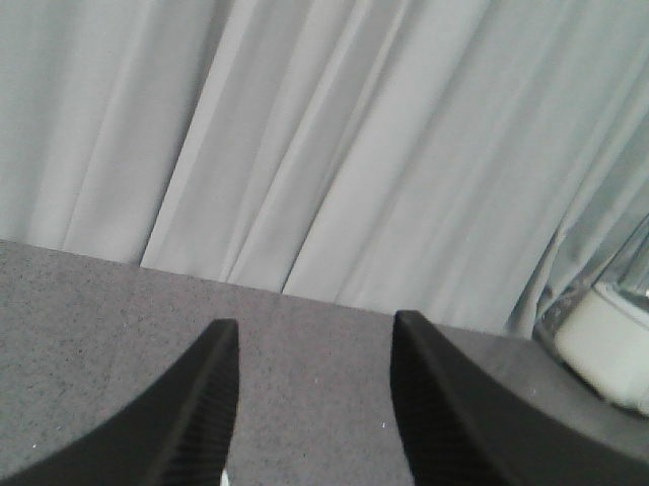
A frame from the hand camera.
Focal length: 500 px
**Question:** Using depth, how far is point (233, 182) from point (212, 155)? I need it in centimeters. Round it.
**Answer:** 6 centimeters

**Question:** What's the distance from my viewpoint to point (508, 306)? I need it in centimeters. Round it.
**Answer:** 97 centimeters

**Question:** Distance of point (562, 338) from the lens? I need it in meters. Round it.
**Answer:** 0.97 meters

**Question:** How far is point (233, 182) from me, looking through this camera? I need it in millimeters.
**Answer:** 727 millimeters

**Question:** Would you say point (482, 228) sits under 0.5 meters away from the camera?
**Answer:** no

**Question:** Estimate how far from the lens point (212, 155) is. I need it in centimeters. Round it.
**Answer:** 69 centimeters

